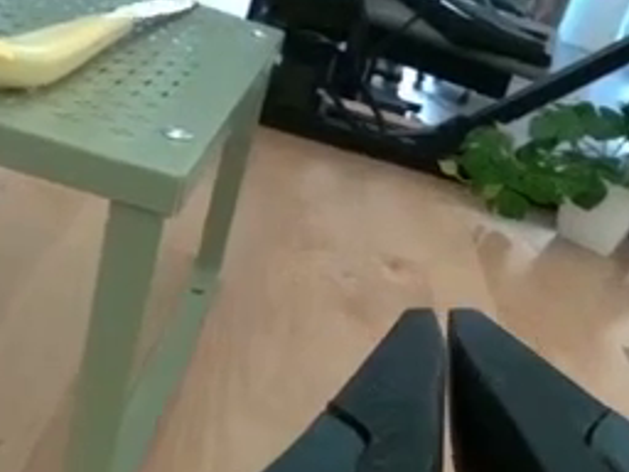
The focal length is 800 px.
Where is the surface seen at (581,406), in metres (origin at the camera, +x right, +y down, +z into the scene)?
(0.025, 0.016, 0.075)

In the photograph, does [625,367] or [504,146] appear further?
[504,146]

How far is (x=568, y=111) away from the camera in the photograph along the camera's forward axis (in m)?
0.70

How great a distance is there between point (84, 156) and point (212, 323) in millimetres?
235

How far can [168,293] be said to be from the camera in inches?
17.68

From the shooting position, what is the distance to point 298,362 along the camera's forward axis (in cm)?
42.4

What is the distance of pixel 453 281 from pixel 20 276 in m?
0.29

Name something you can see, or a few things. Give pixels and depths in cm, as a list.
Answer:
- knife [55, 45]: 24.6 cm

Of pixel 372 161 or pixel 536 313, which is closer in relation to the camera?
pixel 536 313

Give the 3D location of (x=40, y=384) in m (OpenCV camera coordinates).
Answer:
(-0.117, 0.064, 0.354)

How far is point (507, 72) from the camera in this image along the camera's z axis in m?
1.11

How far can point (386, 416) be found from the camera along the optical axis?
74 millimetres

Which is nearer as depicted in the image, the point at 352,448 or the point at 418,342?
the point at 352,448

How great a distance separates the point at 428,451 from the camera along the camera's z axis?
67mm

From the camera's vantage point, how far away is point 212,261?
471mm

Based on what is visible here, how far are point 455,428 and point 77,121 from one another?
16.5 centimetres

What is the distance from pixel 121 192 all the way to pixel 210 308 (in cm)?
24.1

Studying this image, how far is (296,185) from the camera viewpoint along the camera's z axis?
0.64 metres
